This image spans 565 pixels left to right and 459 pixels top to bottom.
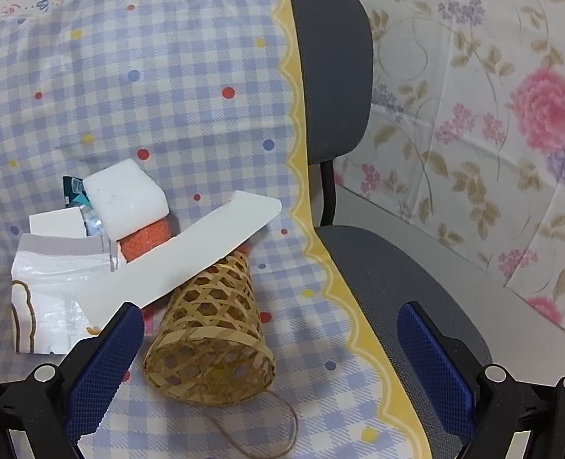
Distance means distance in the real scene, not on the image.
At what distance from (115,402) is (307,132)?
381 mm

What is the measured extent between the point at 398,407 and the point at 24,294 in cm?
36.4

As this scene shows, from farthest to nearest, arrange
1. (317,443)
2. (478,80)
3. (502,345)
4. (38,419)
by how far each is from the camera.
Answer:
(502,345) > (478,80) > (317,443) > (38,419)

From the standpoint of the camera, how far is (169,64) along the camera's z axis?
32.7 centimetres

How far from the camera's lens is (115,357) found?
0.271 ft

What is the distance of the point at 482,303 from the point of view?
1.542 feet

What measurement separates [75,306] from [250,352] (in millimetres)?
187

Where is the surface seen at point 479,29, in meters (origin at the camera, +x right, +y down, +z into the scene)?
(0.284, -0.277, 0.316)

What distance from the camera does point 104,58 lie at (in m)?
0.296

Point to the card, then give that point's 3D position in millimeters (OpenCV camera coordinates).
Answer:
(184,259), at (-86, 27, 271)

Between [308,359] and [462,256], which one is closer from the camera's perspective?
[308,359]

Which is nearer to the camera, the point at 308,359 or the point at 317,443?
the point at 317,443

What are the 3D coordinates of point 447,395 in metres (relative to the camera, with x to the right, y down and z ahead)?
(0.046, 0.046, 0.070)

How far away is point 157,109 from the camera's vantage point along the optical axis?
0.341 m

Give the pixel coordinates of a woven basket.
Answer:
(210,341)

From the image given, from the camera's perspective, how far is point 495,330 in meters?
0.457

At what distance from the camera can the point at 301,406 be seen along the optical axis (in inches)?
9.10

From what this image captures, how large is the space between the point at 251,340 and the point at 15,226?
0.376 m

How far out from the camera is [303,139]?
413mm
